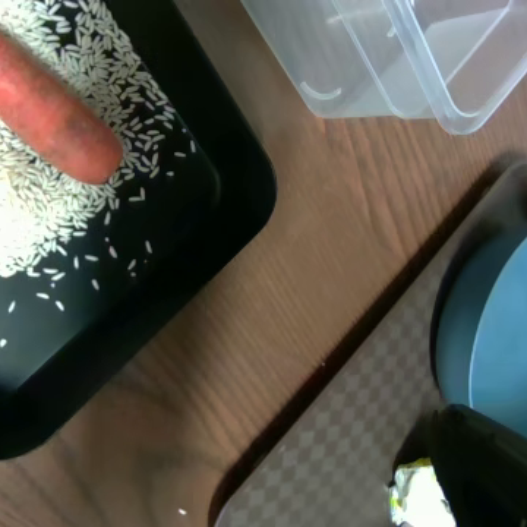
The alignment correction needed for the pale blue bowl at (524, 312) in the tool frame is 29 centimetres to the right and 16 centimetres down.
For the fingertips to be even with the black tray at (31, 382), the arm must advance 11 centimetres.
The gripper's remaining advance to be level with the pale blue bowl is 30 centimetres.
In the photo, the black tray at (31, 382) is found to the left of the gripper.
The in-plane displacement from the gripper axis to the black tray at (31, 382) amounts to 9 centimetres to the left and 8 centimetres down.
